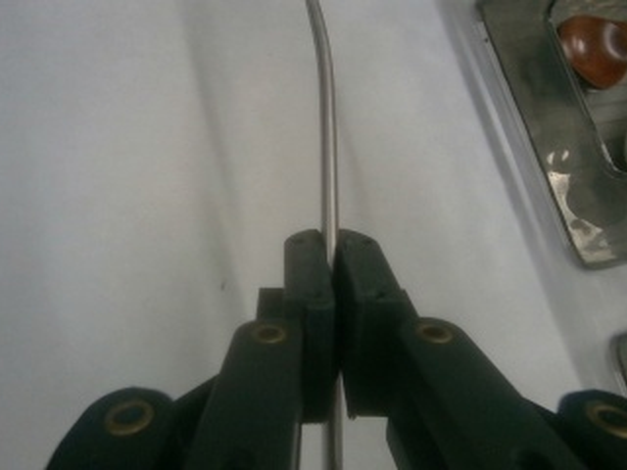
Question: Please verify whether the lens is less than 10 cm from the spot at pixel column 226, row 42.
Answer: No.

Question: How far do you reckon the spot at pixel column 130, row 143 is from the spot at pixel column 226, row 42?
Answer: 6.0 cm.

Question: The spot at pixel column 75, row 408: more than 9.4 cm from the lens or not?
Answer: Yes.

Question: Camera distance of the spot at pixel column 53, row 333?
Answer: 12.5 cm.

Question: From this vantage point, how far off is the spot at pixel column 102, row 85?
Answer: 14.9 cm.

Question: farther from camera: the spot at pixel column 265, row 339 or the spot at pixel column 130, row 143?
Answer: The spot at pixel column 130, row 143.

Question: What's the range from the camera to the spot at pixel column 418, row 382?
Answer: 6.4 cm.

